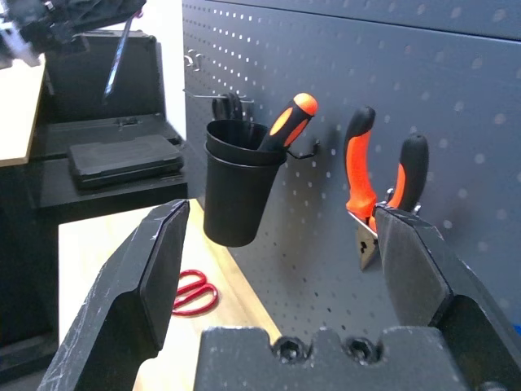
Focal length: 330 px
How wide is the orange-and-black-handled pliers at (301,109) where the fingers would close on it, in centimeters?

A grasp on the orange-and-black-handled pliers at (301,109) requires a jaw opening of about 2.4 cm.

Whats the length of the orange-and-black-handled pliers at (301,109)
(in centimeters)

The true length of the orange-and-black-handled pliers at (301,109), not its pixel size, is 5.9 cm.

the orange-and-black-handled pliers at (301,109) vs the scissors at (199,287), which is further away

Of the orange-and-black-handled pliers at (301,109) and the scissors at (199,287), the one sitting further away is the scissors.

